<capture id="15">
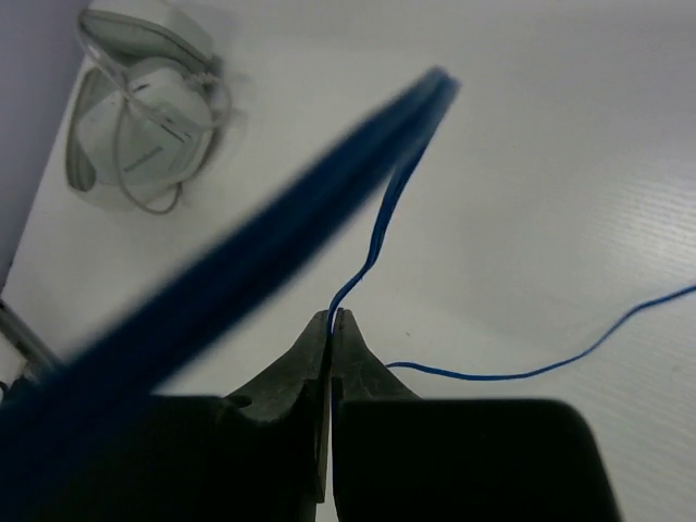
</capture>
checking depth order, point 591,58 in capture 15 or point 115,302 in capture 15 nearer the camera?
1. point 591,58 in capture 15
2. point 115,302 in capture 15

1. point 591,58 in capture 15

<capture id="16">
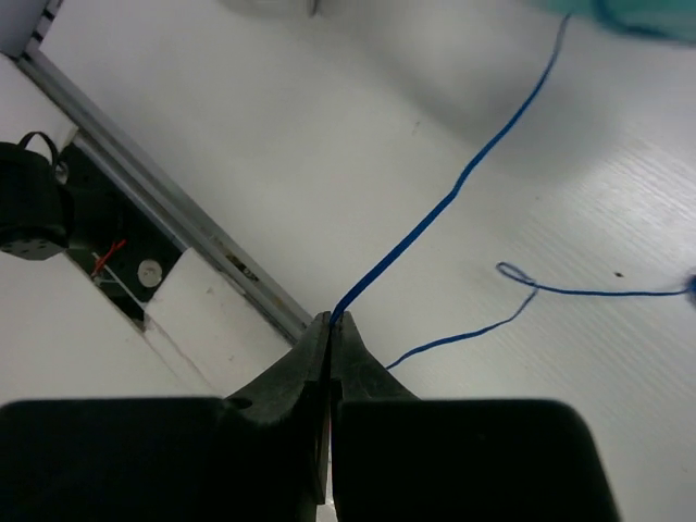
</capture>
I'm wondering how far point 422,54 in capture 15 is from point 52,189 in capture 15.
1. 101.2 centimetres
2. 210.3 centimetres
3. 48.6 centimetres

3. 48.6 centimetres

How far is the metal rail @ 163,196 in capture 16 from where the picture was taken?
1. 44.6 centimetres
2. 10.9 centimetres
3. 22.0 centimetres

1. 44.6 centimetres

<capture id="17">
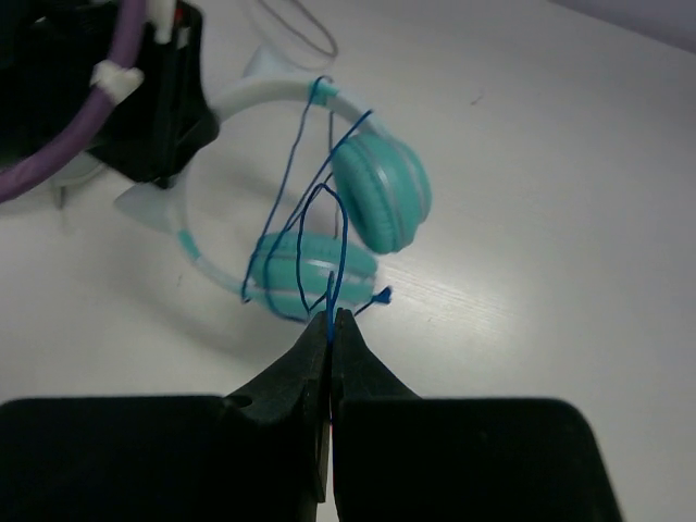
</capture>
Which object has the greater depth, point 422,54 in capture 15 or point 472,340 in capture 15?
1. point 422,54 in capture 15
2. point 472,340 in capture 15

1. point 422,54 in capture 15

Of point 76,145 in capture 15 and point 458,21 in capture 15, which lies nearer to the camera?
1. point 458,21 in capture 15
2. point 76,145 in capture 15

1. point 458,21 in capture 15

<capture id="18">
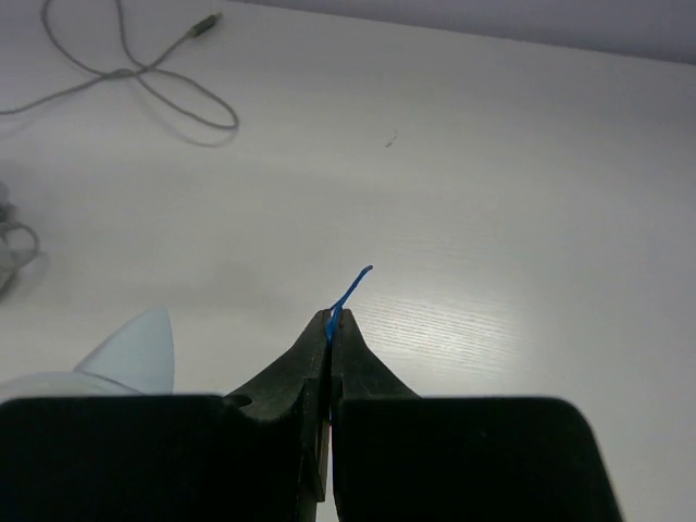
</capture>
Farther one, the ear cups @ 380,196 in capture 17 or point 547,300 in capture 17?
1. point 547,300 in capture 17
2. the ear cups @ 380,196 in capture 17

1. point 547,300 in capture 17

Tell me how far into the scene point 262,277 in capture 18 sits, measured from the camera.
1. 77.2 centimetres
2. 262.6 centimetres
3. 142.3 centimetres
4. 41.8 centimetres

4. 41.8 centimetres

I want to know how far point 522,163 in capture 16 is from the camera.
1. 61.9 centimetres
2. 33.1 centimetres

2. 33.1 centimetres

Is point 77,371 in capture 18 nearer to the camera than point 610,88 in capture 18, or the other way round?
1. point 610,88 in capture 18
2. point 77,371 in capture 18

2. point 77,371 in capture 18

